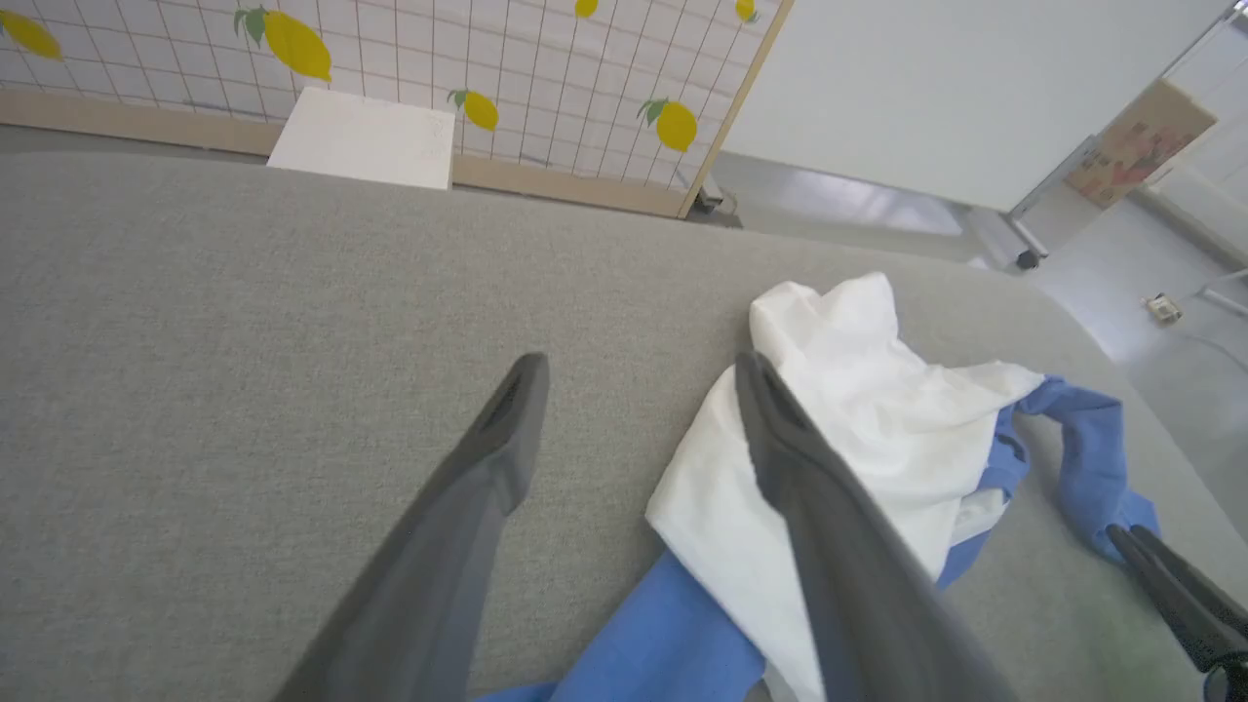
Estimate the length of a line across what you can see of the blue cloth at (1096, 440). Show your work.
True size ≈ 8.6 cm
Opposite edges: (1060, 508), (1118, 401)
Apparent size = √((1118 − 1060)² + (508 − 401)²) = 122 px
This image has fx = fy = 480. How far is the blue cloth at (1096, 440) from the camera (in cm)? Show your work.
Depth = focal length × true size / apparent size = 480 × 8.6 / 122 = 33.8 cm
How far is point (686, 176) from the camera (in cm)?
94.4
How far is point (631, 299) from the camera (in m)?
0.33
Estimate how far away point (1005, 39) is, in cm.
100.3
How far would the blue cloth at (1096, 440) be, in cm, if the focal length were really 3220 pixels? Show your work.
Depth = focal length × true size / apparent size = 3220 × 8.6 / 122 = 227.0 cm
